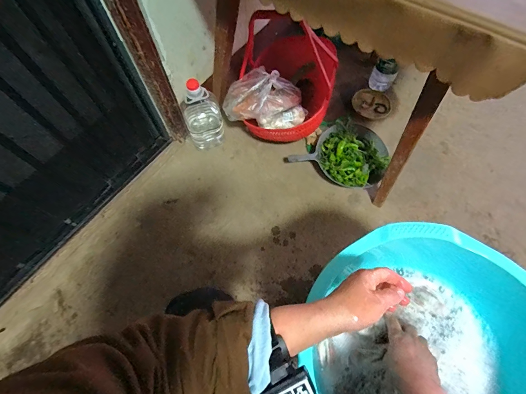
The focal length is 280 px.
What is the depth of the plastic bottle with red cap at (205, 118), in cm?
89.9
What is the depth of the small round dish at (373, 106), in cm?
105.4
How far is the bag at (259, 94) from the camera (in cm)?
87.8
